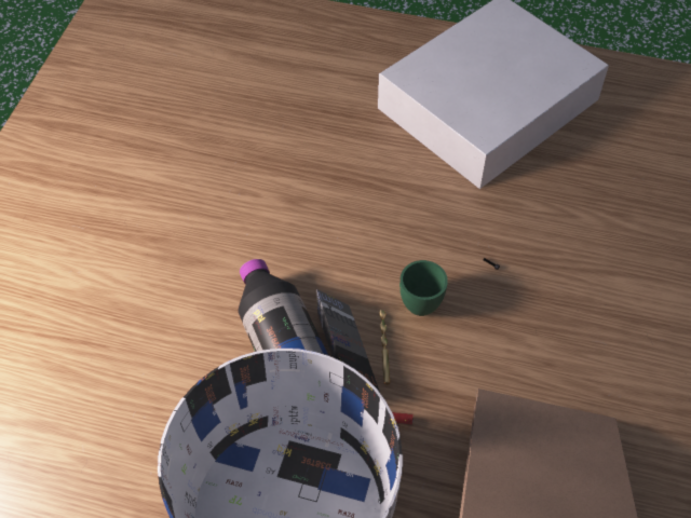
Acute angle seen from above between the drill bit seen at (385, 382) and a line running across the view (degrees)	88 degrees
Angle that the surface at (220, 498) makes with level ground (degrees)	0 degrees
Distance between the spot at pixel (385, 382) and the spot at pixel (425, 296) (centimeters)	11.5 centimeters
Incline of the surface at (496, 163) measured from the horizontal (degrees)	90 degrees
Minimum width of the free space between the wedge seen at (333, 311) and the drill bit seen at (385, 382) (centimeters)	0.7 centimeters
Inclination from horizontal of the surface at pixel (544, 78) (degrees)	0 degrees
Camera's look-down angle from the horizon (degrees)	55 degrees
